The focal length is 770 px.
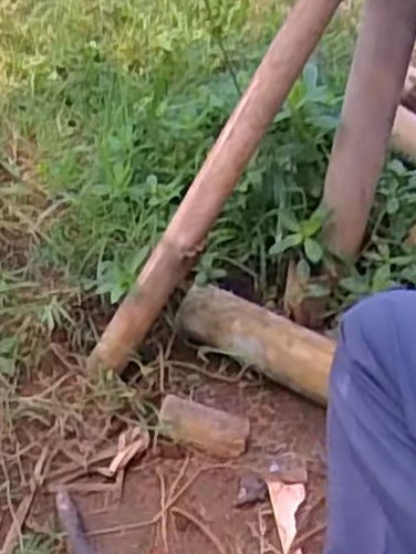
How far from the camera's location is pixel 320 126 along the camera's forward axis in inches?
33.62

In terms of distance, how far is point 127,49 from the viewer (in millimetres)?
1186

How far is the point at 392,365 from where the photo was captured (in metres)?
0.552

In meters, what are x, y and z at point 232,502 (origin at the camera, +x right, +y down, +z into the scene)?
(0.021, 0.213, 0.742)

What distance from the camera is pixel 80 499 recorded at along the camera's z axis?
2.355ft

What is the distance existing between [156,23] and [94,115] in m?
0.290

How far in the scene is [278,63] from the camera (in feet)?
2.368

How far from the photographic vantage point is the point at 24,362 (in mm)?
801

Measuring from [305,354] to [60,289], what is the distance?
27.5 centimetres

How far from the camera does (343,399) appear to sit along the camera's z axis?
595 millimetres

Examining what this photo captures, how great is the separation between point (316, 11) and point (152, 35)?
1.843 ft

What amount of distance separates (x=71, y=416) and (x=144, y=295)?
0.142 m

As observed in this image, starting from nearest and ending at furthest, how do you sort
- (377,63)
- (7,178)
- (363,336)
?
(363,336)
(377,63)
(7,178)

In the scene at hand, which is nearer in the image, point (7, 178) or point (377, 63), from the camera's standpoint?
point (377, 63)

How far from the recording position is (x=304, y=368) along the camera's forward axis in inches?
32.69

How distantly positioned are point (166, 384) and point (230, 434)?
98 millimetres

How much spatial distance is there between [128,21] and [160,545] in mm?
849

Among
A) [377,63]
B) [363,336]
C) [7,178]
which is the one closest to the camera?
[363,336]

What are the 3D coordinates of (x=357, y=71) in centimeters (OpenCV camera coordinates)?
(14.6, -20.5, 79.3)

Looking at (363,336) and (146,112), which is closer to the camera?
(363,336)

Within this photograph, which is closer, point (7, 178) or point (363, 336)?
point (363, 336)

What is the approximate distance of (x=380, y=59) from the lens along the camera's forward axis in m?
0.783

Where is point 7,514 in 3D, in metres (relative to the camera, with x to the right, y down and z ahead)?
(-0.181, 0.215, 0.682)
